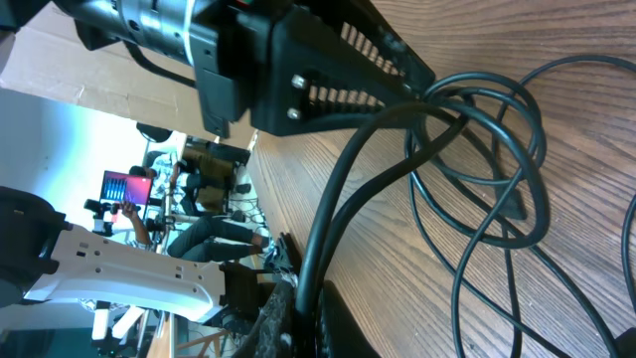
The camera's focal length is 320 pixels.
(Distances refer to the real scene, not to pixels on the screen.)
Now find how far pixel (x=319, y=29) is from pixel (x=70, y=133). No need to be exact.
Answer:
about 4.33 metres
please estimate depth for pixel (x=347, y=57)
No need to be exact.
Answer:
about 0.14 metres
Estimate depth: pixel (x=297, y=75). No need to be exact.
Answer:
about 0.14 metres
